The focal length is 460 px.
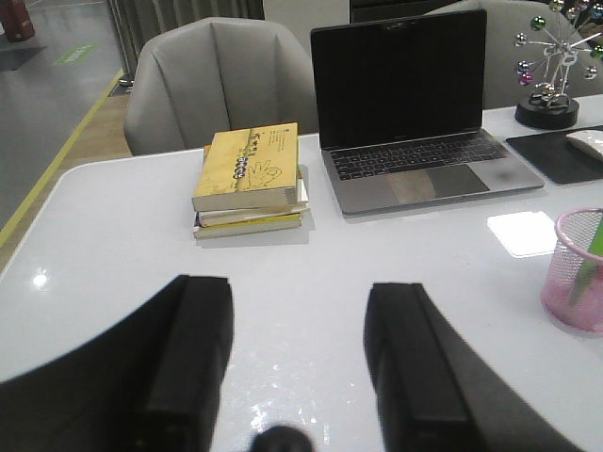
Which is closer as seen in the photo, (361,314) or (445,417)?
(445,417)

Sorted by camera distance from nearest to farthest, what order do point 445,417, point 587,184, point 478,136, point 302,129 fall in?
1. point 445,417
2. point 587,184
3. point 478,136
4. point 302,129

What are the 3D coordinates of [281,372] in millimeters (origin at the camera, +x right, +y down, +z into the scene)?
(-21, 167, 461)

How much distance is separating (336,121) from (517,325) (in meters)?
0.460

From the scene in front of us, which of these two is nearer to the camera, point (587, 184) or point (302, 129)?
point (587, 184)

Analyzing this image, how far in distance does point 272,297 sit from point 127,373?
1.588 ft

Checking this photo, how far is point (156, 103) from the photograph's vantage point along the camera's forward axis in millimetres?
1060

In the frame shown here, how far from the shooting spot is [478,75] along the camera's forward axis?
814 mm

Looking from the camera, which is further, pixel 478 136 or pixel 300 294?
pixel 478 136

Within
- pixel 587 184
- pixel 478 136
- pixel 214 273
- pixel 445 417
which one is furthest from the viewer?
pixel 478 136

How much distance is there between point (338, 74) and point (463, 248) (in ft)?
1.201

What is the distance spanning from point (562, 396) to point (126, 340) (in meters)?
0.450

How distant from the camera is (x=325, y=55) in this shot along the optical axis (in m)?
0.771

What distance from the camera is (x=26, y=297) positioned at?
0.588 m

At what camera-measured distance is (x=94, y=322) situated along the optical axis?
54.1cm

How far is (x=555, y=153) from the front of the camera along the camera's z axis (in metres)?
0.769

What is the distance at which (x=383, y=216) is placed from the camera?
2.184 feet

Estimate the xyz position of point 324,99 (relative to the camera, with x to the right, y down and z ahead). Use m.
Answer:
(0.039, -0.183, 0.800)

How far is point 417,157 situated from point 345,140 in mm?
133

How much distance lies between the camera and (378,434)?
401mm

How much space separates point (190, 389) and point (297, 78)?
1.074m

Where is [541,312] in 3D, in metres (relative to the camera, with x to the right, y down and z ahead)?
(0.255, 0.114, 0.498)

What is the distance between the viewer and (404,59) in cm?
78.8
